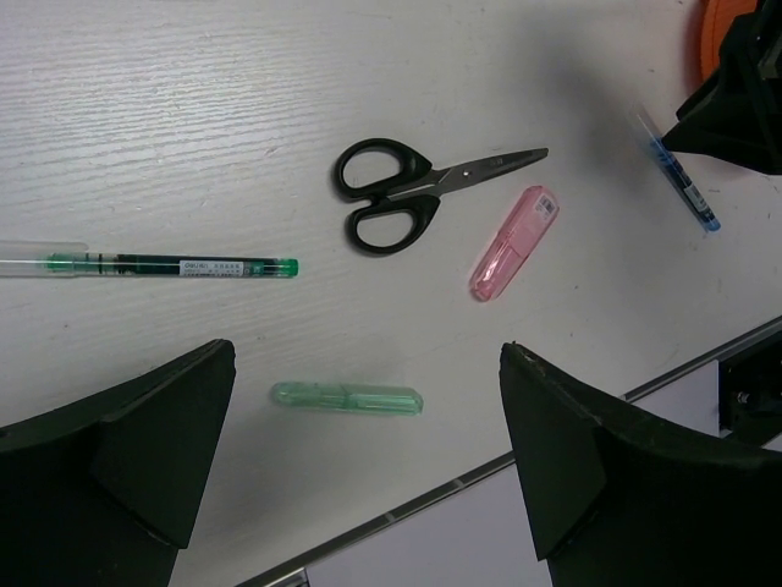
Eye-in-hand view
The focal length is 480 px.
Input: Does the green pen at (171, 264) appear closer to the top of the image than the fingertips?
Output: Yes
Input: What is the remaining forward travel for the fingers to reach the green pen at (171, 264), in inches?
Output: 2.9 inches
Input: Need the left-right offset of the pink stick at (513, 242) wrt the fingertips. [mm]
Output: Right 89 millimeters
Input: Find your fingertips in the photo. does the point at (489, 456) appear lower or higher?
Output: Lower
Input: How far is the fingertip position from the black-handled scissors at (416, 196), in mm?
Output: 155 millimeters
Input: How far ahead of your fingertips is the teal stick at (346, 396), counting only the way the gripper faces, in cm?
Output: 4.4 centimeters
